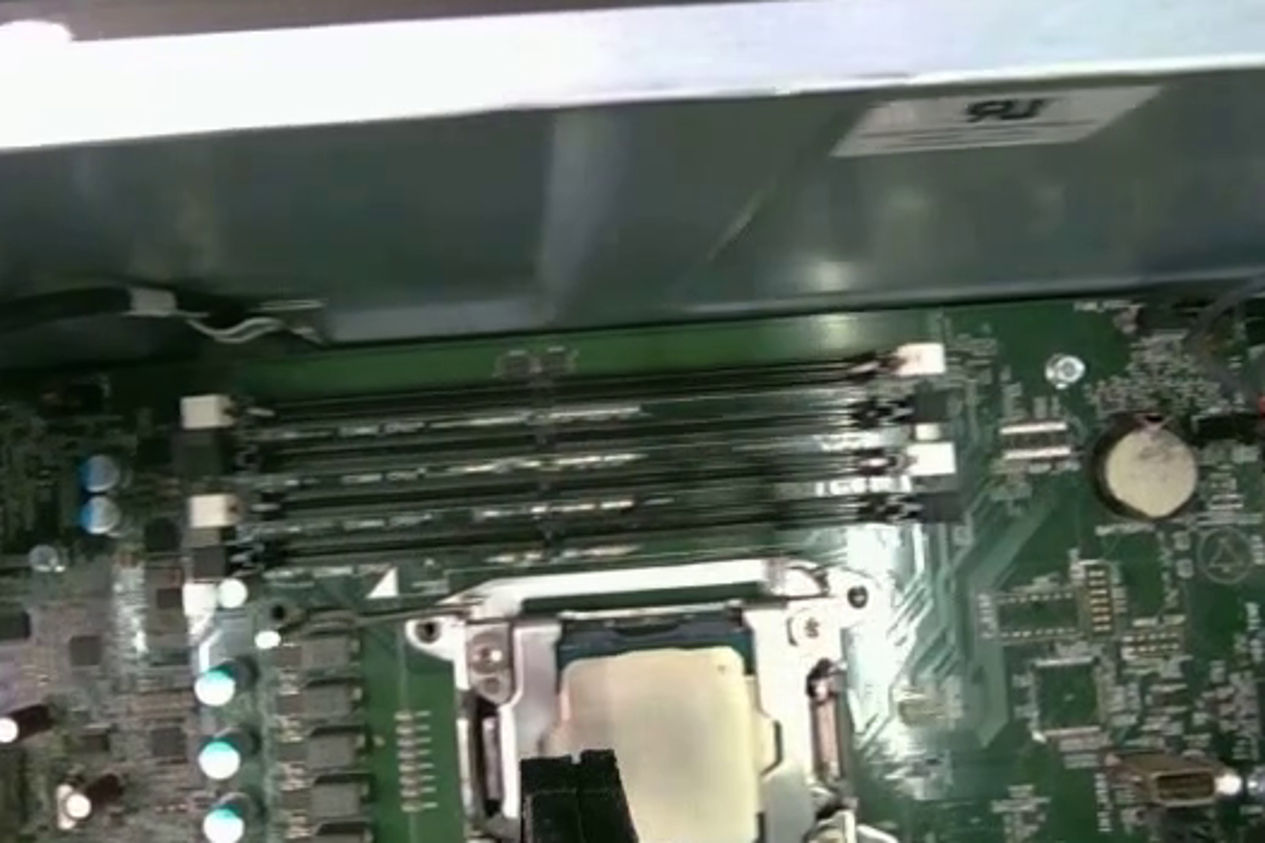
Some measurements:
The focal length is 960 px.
Edge to edge, how wide is the coin battery (inches)? No need to be exact. Tell me briefly.

1 inch, roughly.

